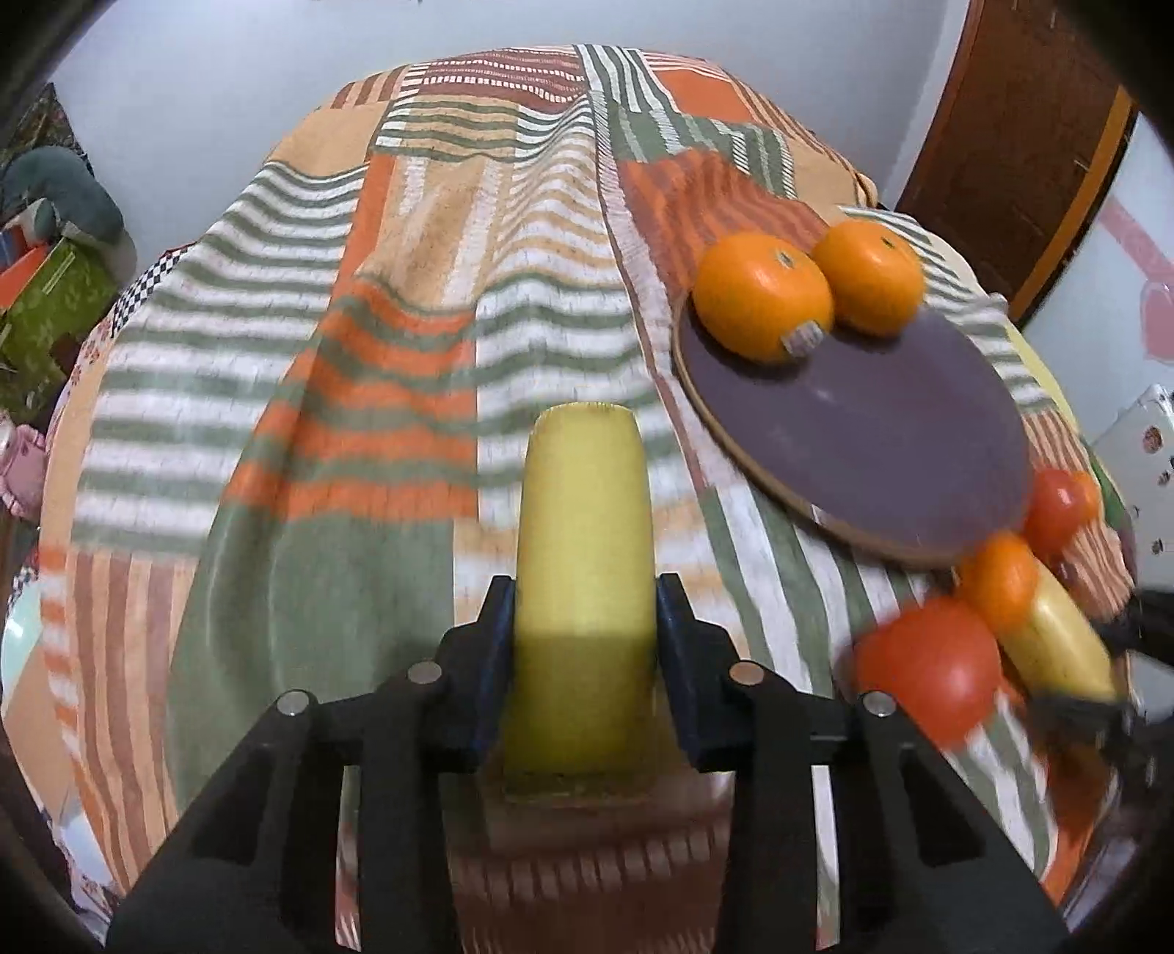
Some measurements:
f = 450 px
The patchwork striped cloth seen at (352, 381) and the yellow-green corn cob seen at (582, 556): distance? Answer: 122 mm
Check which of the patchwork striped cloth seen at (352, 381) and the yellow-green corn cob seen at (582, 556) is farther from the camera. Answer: the patchwork striped cloth
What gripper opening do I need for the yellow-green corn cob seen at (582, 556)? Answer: 33 mm
